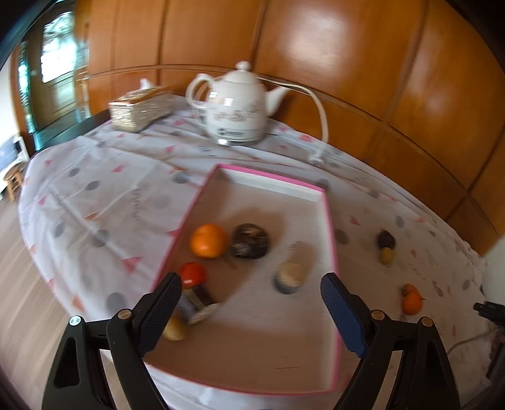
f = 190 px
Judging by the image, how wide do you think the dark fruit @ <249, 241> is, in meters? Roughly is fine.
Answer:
About 0.05 meters.
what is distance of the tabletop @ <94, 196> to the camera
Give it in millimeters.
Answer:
About 256 millimeters.
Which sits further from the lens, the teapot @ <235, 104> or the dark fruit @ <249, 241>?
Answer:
Probably the teapot.
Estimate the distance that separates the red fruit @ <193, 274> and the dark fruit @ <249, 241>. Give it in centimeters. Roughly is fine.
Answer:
7 centimeters or so.
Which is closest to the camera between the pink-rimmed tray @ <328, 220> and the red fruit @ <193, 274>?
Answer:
Looks like the red fruit.
